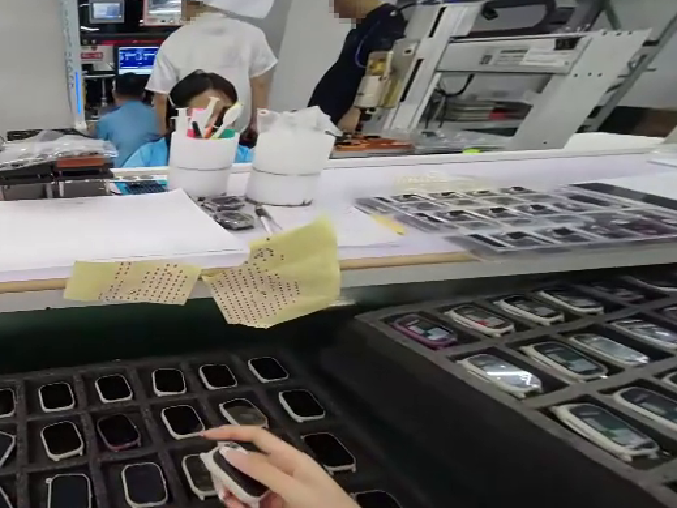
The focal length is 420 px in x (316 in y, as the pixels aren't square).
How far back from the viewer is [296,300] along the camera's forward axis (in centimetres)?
48.1

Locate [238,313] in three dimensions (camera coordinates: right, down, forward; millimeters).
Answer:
(-91, 81, 452)

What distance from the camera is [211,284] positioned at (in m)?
0.403

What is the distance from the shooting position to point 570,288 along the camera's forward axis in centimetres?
67.3

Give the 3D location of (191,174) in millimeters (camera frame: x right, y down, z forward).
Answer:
(-181, -151, 578)

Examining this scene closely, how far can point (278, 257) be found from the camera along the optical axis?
39.8cm

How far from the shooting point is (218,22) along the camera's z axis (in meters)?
1.781

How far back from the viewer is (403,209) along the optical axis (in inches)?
25.01

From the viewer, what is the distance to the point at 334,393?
1.740 ft

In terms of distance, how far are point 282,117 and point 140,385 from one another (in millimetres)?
464

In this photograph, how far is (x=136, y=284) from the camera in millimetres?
353

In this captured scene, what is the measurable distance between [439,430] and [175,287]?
0.289 metres

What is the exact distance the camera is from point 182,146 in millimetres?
562

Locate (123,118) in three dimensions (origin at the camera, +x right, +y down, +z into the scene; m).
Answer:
(-1.071, -1.032, 2.177)
